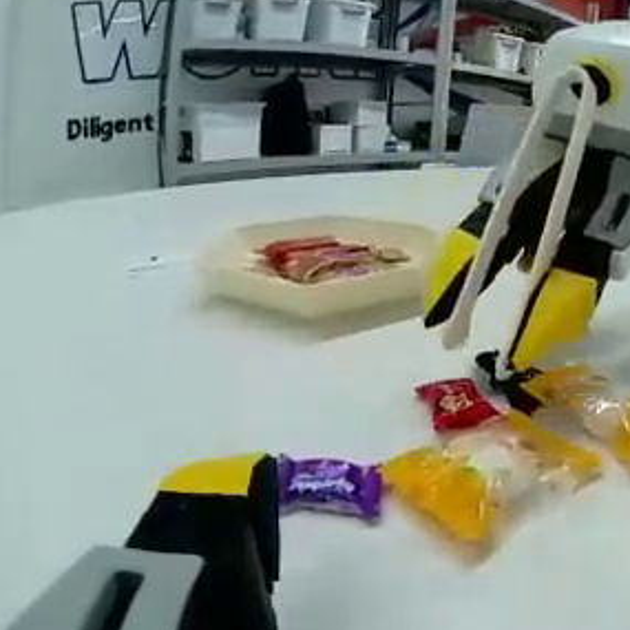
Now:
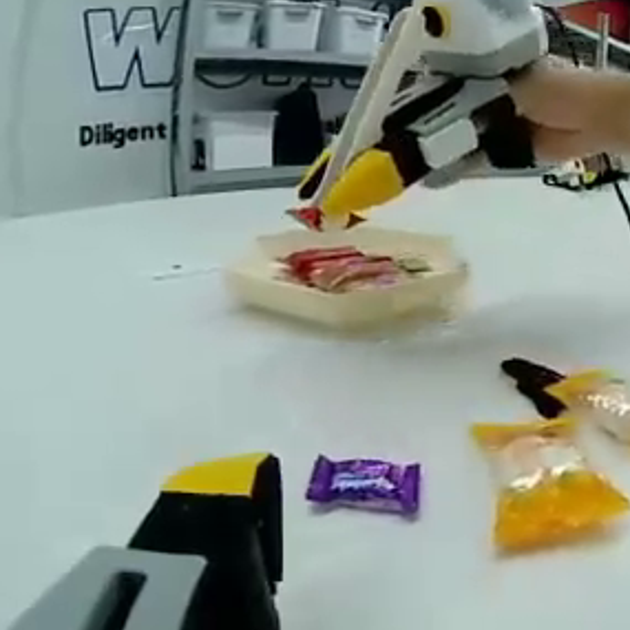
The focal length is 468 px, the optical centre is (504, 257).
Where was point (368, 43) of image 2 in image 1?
[355, 33]
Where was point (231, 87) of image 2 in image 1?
[218, 78]
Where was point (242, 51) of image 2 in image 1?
[229, 42]
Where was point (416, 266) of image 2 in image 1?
[394, 256]
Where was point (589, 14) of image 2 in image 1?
[579, 4]
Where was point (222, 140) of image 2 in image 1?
[209, 131]
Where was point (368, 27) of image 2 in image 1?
[355, 17]
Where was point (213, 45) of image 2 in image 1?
[200, 36]
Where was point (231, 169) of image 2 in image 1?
[218, 160]
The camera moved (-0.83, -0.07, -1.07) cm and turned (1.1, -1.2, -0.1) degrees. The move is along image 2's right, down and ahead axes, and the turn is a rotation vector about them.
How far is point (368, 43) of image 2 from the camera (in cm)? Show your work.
In image 1: (355, 33)
Lens distortion: too large to triangulate
Depth by eye ≈ 208.9 cm
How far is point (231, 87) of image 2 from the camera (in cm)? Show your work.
In image 1: (218, 78)
Lens distortion: too large to triangulate
Depth by eye ≈ 216.9 cm
